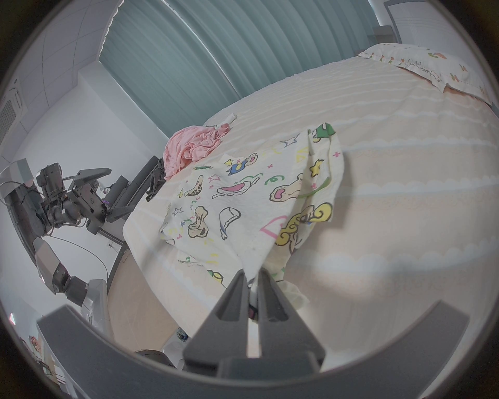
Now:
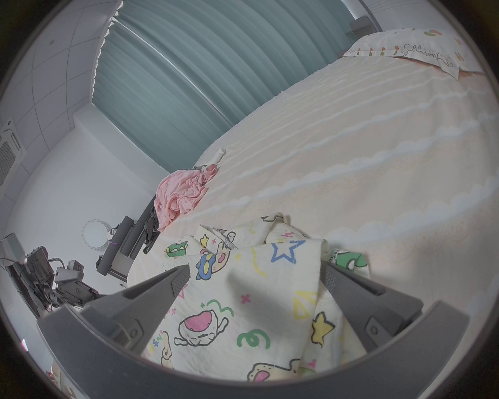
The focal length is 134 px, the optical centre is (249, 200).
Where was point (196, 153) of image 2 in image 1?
[201, 119]
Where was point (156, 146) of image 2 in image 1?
[159, 109]
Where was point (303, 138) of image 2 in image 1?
[307, 108]
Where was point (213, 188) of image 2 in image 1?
[227, 140]
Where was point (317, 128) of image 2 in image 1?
[319, 104]
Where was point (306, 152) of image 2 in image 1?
[307, 116]
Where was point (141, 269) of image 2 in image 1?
[143, 213]
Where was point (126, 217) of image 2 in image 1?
[121, 177]
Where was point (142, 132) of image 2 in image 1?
[147, 93]
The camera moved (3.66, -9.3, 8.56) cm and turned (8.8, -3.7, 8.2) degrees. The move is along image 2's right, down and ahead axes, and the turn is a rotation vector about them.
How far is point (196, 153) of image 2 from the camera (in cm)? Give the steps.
Match in image 1: (201, 119)
Lens distortion: too large to triangulate
Depth by eye ~ 183.4 cm
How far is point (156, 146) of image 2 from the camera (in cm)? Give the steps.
Match in image 1: (159, 109)
Lens distortion: too large to triangulate
Depth by eye ~ 185.1 cm
